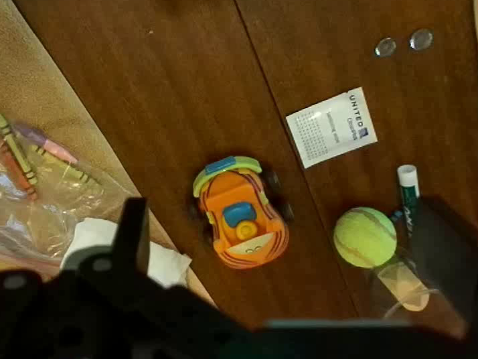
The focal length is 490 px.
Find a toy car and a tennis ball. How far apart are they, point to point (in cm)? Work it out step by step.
Toy car: pixel (248, 224), depth ≈ 49.0 cm
Tennis ball: pixel (364, 233), depth ≈ 50.3 cm
Gap in the image plane ≈ 12.0 cm
Depth gap = 50.3 − 49.0 = 1.3 cm
Total distance = √(gap in the image plane² + depth gap²) = √(12.0² + 1.3²) = 12.1 cm
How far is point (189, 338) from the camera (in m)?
0.08
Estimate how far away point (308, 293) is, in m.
0.59
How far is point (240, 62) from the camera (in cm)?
47.8
